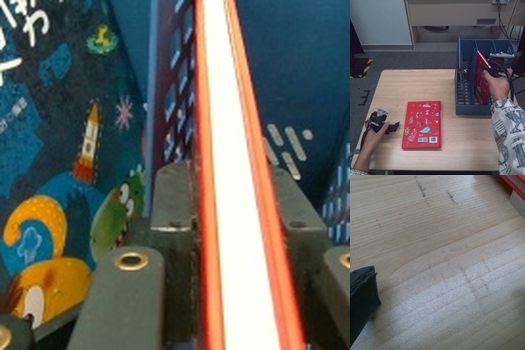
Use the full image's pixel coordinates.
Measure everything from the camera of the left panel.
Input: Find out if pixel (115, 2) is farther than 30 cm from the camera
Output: No
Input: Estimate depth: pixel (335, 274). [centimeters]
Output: 6.6 cm
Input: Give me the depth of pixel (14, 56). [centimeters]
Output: 16.5 cm
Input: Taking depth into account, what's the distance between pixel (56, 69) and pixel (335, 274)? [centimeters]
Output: 16.0 cm
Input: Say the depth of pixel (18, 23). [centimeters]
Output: 16.5 cm
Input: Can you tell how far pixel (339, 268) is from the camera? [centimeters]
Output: 6.7 cm
